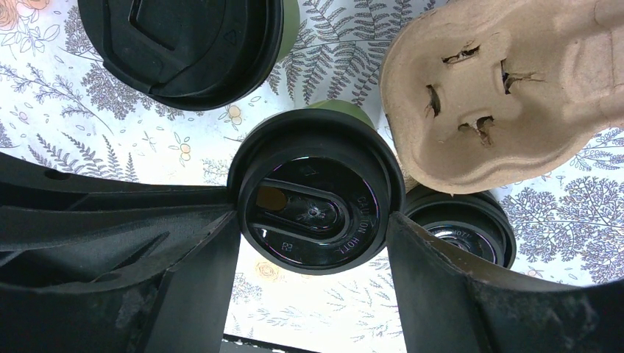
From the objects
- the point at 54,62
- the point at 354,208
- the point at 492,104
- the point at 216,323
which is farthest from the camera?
the point at 54,62

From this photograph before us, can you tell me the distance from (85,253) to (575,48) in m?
0.237

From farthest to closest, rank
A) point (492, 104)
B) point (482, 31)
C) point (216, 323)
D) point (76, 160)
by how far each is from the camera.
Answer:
1. point (76, 160)
2. point (492, 104)
3. point (482, 31)
4. point (216, 323)

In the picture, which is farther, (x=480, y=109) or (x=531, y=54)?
(x=480, y=109)

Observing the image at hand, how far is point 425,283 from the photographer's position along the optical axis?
0.097 metres

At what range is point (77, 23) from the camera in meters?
0.249

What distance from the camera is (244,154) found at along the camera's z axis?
0.141 meters

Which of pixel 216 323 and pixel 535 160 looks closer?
pixel 216 323

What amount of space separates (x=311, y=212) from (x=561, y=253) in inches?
9.89

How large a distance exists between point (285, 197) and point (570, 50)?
15.5cm

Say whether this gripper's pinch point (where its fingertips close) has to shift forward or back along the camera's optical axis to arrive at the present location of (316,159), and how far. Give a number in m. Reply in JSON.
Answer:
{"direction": "back", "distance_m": 0.021}

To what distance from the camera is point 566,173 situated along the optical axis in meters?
0.241

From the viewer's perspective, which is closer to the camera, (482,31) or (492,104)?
(482,31)

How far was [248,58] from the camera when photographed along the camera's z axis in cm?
12.8

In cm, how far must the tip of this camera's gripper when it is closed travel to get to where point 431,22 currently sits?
11.3

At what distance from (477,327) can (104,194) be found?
0.144m

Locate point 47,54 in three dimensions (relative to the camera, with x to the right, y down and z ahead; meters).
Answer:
(-0.224, -0.105, 0.263)

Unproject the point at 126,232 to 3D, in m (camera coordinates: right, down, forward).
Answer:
(-0.075, 0.021, 0.126)

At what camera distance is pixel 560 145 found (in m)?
0.175

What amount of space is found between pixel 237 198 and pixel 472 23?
5.62 inches

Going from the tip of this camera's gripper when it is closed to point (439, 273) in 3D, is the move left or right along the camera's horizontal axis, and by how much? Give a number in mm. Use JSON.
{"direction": "right", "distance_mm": 34}

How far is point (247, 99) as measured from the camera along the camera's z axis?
0.254 metres

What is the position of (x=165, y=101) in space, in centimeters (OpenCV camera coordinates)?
(-6.8, -3.6, 14.5)

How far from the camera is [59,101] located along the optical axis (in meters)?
0.280

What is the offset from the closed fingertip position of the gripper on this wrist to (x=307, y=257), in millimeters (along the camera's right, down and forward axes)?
(-3, 18, 2)

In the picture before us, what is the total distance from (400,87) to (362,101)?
70 mm

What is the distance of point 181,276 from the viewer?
0.084 metres
